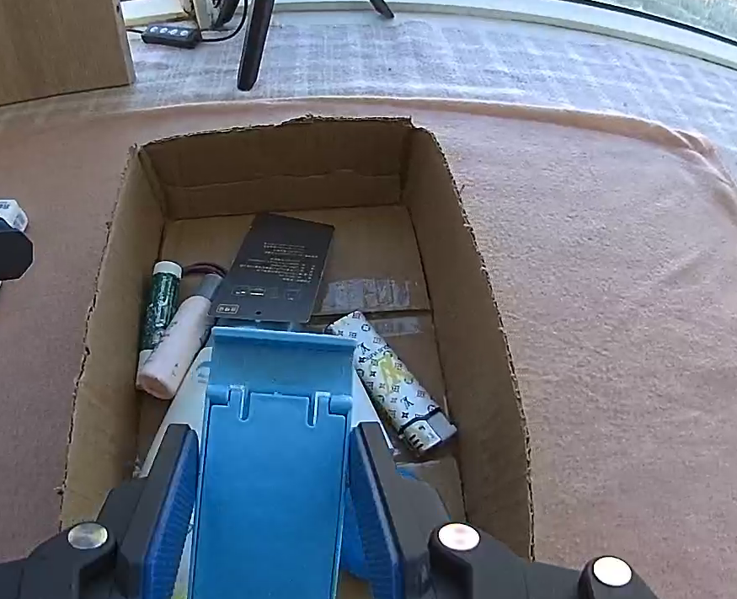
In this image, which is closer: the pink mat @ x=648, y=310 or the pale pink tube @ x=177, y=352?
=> The nearer one is the pale pink tube.
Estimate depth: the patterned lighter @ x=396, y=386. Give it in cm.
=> It's roughly 24.5 centimetres from the lens.
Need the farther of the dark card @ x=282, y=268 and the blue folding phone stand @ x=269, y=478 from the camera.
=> The dark card, I'd say.
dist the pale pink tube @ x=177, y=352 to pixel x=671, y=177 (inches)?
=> That's roughly 15.4 inches.
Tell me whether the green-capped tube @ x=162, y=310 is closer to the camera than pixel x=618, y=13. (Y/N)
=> Y
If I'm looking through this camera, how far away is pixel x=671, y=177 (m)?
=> Depth: 0.370 metres.
